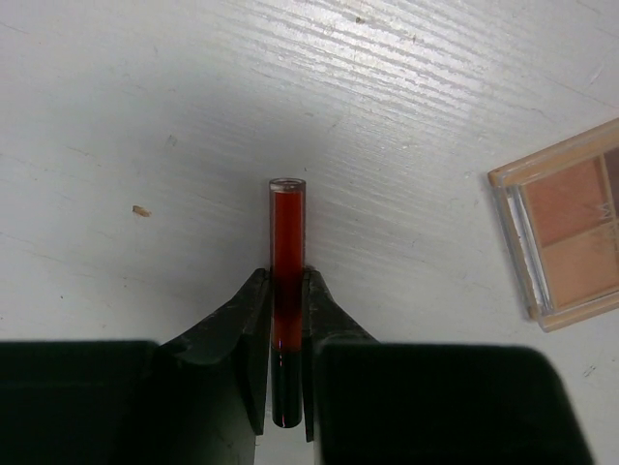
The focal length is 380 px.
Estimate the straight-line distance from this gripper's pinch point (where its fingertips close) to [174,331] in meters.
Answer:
0.054

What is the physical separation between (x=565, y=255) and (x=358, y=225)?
8.1cm

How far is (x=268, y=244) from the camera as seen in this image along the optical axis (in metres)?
0.145

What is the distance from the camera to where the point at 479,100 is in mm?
129

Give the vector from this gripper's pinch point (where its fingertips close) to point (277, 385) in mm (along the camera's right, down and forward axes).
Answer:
(-5, 44, 5)

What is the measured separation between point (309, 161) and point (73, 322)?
11.8 centimetres

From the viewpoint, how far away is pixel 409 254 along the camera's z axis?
147 mm

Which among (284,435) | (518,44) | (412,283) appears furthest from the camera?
(284,435)

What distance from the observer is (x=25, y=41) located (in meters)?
0.123

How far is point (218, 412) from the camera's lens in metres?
0.057

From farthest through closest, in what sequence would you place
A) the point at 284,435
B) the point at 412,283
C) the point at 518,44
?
the point at 284,435 → the point at 412,283 → the point at 518,44

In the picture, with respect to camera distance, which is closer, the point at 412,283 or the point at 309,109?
the point at 309,109

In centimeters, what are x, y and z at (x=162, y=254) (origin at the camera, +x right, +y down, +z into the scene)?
(-5.4, 0.7, 14.7)

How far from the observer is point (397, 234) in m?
0.144

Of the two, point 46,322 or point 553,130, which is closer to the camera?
point 553,130

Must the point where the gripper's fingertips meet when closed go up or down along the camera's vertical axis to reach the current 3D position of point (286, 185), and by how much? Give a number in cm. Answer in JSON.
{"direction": "up", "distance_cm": 3.4}

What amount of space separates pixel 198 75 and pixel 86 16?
39 mm

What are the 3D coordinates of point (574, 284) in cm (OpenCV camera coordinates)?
(10.8, 1.9, 14.9)

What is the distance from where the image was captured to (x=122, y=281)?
150 millimetres

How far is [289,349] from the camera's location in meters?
0.148

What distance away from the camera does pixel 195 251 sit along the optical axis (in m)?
0.146

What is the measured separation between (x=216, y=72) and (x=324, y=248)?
0.239 ft

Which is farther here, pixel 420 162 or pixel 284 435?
pixel 284 435

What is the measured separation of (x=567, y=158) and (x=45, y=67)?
0.182m

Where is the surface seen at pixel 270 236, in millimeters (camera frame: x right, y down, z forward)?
(-12, 0, 140)

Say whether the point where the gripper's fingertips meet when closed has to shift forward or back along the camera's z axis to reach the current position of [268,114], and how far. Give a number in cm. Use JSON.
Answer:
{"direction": "back", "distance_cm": 1.9}

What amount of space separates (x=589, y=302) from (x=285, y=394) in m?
0.129
